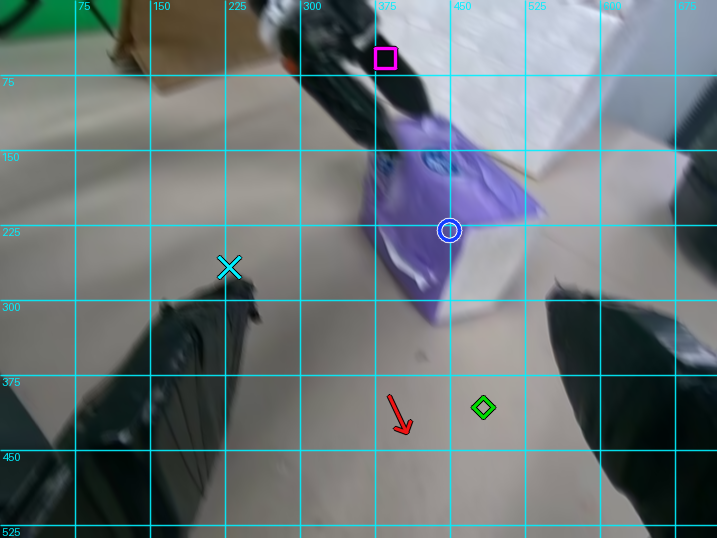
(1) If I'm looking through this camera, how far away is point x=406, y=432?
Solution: roughly 230 millimeters
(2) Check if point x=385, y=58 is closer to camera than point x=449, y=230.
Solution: no
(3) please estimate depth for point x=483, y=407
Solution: roughly 249 millimeters
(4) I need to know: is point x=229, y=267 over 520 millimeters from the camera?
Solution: no
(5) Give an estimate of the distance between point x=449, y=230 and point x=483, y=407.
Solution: roughly 102 millimeters
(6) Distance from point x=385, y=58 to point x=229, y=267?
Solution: roughly 188 millimeters
